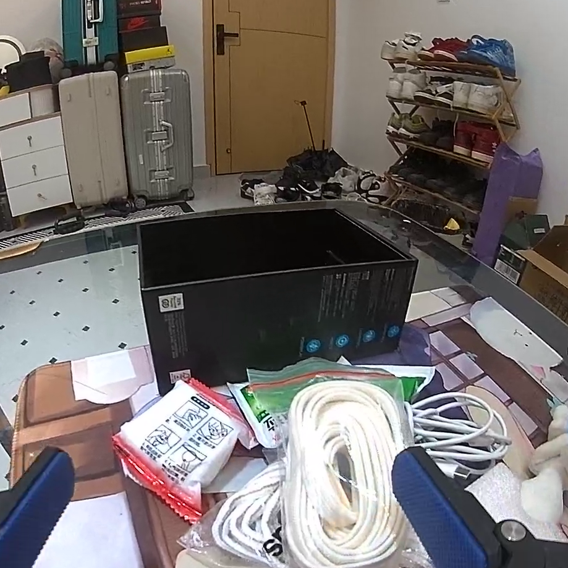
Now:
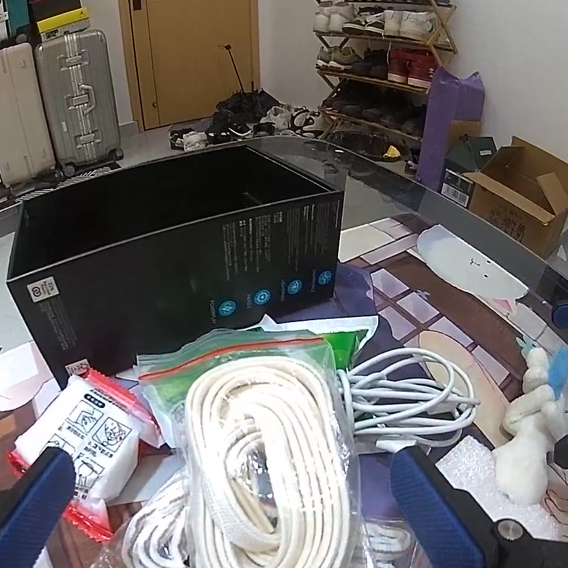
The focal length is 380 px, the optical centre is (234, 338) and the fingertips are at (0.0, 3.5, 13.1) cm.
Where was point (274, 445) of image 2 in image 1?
[358, 447]
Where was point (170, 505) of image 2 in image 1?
[263, 490]
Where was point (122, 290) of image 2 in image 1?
[234, 316]
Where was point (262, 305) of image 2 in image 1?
[341, 347]
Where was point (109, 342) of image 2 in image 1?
[204, 360]
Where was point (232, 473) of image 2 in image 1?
[327, 461]
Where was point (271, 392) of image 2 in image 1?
[357, 408]
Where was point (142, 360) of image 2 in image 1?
[251, 373]
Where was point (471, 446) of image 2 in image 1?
[501, 471]
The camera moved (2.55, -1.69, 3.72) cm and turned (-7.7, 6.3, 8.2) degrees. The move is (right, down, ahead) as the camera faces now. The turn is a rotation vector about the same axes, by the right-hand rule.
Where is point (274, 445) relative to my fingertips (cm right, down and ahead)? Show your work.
In image 1: (358, 447)
Lens distortion: small
With the camera's turn undone = (358, 447) rotated by (7.7, -6.3, -8.2) degrees = (321, 377)
Parallax in y = 377 - 445 = -68 px
Pixels from centre = 377 - 338 = 39 px
Depth = (focal length × move down - pixels from centre × move ahead) / parallax = (380 × (-1.69) - 39 × 3.72) / (-68) = (-642.2 - 145.08) / (-68) = -787.28 / (-68) = 11.6 cm
Right of the camera ≈ 1.3 cm
Down from the camera ≈ 3.4 cm
Offset = (right, down, depth) - fingertips = (1.3, 3.4, 11.6) - (0.0, 3.5, 13.1) = (1.3, -0.1, -1.5) cm
Is that point where the fingertips would close? yes
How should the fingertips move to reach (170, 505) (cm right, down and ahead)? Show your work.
In image 1: (263, 490)
Lens distortion: significant, but it mostly cancels in the depth
With the camera's turn undone = (263, 490) rotated by (7.7, -6.3, -8.2) degrees = (238, 431)
Parallax in y = 431 - 505 = -74 px
Pixels from centre = 431 - 338 = 93 px
Depth = (focal length × move down - pixels from centre × move ahead) / parallax = (380 × (-1.69) - 93 × 3.72) / (-74) = (-642.2 - 345.96) / (-74) = -988.16 / (-74) = 13.4 cm
Right of the camera ≈ -2.4 cm
Down from the camera ≈ 6.4 cm
Offset = (right, down, depth) - fingertips = (-2.4, 6.4, 13.4) - (0.0, 3.5, 13.1) = (-2.4, 2.9, 0.3) cm
Is that point where the fingertips would close? no
